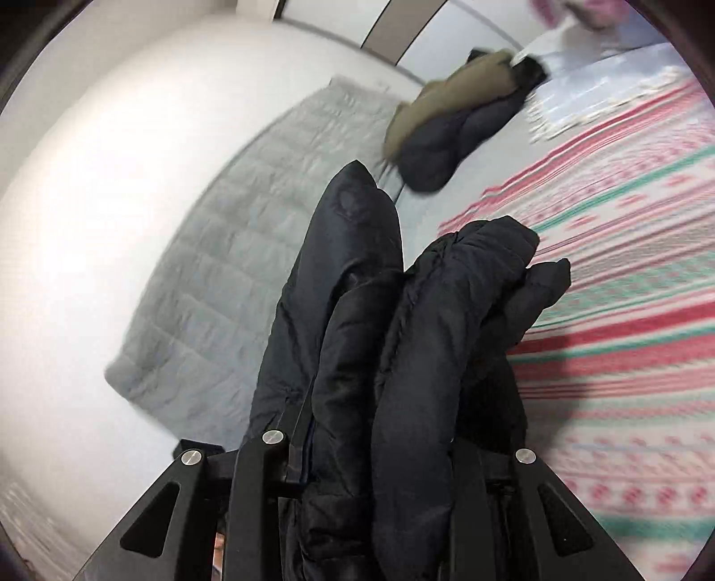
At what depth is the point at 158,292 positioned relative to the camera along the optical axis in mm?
666

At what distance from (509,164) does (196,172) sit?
94.4 centimetres

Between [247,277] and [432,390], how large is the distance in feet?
2.494

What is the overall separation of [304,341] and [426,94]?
724 mm

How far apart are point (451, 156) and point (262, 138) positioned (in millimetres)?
711

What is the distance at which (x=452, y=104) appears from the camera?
47.9 cm

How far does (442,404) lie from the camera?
0.076 m

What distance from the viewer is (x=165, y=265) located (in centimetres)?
68.3

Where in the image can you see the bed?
(626, 313)

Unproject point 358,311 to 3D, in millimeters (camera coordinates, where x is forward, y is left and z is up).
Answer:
(101, -1, -1)

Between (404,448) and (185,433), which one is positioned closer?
(404,448)

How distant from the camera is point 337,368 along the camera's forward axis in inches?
3.72

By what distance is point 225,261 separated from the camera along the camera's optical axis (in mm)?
738

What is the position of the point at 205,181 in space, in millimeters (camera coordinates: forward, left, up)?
(769, 519, 440)

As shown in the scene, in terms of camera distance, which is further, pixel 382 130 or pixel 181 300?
pixel 382 130

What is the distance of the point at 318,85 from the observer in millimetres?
1050

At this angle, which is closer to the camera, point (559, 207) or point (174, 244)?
point (559, 207)

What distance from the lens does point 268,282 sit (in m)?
0.762
